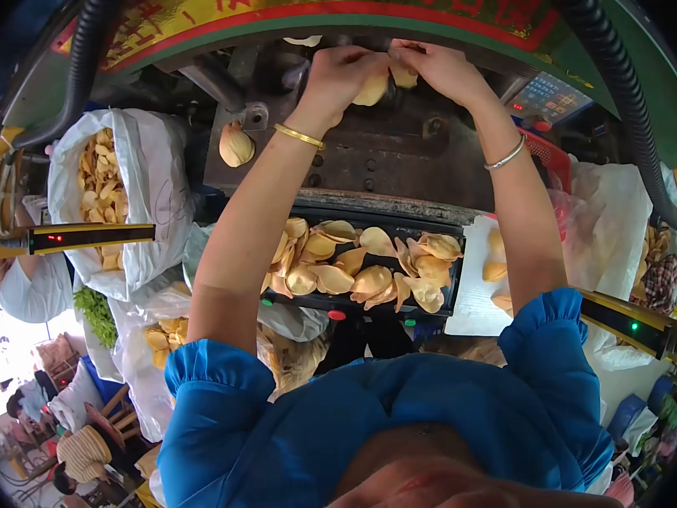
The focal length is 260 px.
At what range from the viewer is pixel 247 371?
201 millimetres

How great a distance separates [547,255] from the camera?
21.7 centimetres

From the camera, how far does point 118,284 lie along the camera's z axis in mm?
492

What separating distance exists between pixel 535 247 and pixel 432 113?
0.207m

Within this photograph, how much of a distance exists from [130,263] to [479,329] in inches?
31.48

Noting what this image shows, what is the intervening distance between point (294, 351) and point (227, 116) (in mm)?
699

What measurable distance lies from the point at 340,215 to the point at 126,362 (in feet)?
2.785

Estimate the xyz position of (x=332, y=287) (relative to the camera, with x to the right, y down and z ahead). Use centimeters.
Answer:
(-1.2, 6.6, 52.1)

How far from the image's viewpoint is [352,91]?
0.733ft

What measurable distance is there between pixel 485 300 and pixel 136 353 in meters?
1.135

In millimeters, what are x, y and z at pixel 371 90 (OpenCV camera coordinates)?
(40, -186, 253)

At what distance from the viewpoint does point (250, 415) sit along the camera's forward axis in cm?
17.0

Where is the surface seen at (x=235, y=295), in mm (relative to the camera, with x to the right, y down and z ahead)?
(-101, 41, 243)

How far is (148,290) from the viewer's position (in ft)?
2.498

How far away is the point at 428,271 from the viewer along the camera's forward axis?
48.1cm

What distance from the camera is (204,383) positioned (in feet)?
0.573

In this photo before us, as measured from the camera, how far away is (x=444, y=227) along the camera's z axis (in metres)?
0.505

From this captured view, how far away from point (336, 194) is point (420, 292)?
26.7 cm
